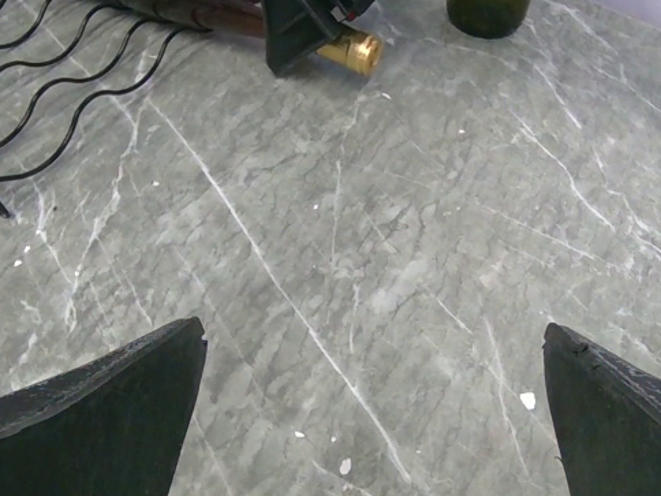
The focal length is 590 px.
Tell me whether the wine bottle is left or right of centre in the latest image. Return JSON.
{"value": "right"}
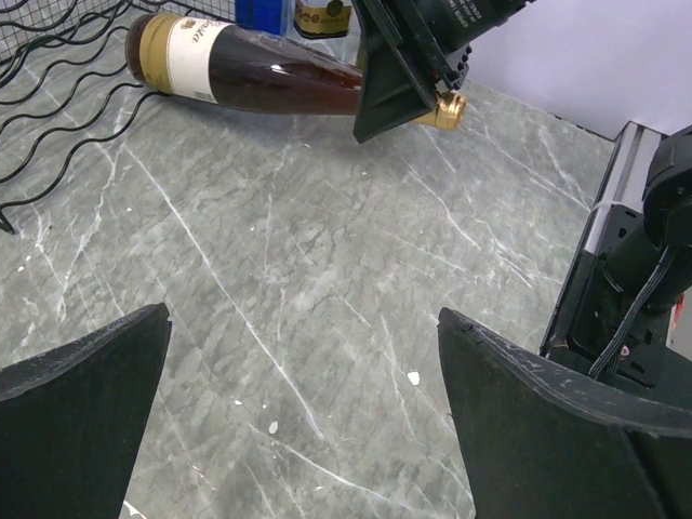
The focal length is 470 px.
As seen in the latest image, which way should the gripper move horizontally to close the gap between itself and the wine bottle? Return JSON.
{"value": "left"}
